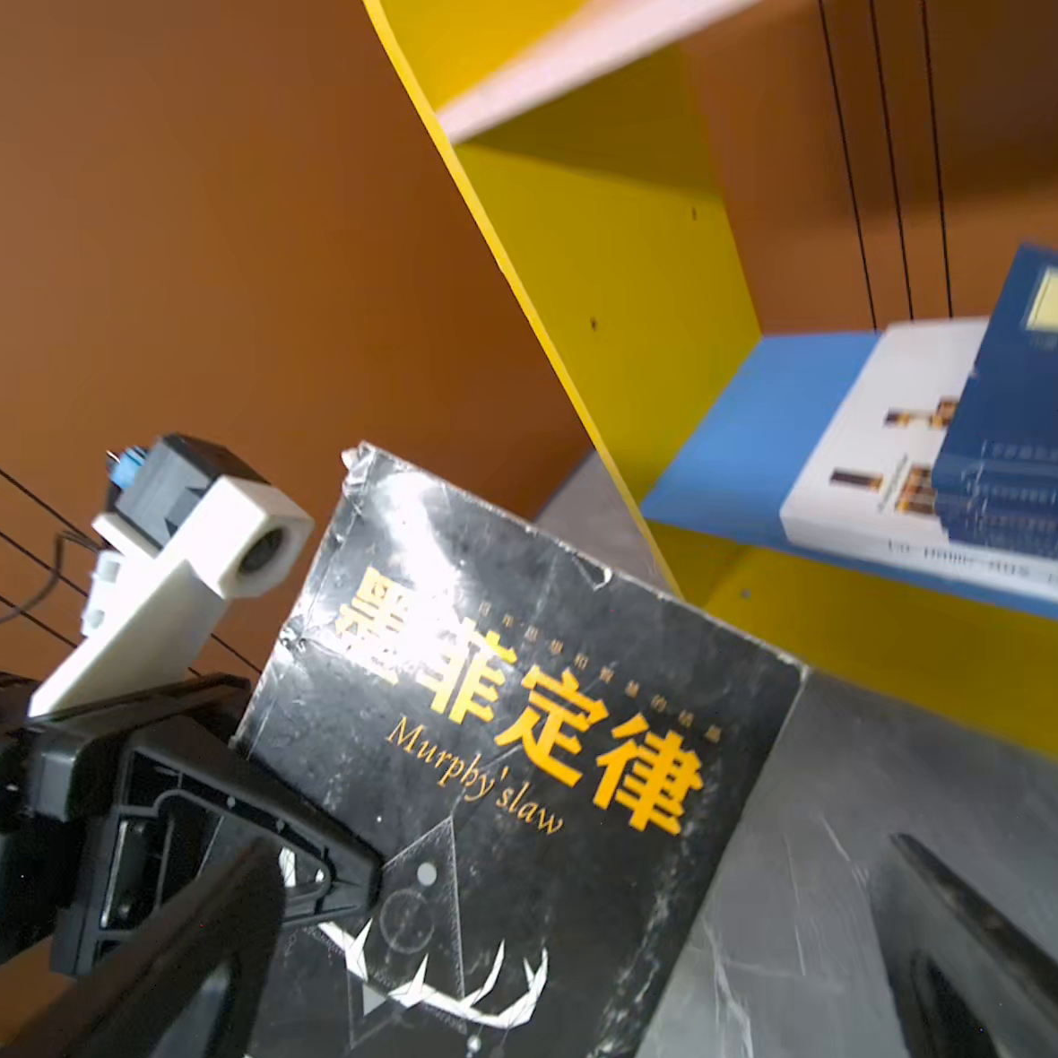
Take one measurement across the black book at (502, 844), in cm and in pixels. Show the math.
True size ≈ 14.8 cm
Edge pixels: (242, 727), (689, 929)
Apparent size = √((689 − 242)² + (929 − 727)²) = 491 px
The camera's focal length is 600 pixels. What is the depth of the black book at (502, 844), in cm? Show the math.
Distance = focal length × true size ÷ apparent size = 600 × 14.8 ÷ 491 = 18.1 cm
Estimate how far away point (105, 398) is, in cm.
52.4
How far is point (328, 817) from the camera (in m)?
0.19
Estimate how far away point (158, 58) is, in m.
0.50
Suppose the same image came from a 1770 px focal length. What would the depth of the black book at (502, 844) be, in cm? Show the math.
Distance = focal length × true size ÷ apparent size = 1770 × 14.8 ÷ 491 = 53.4 cm
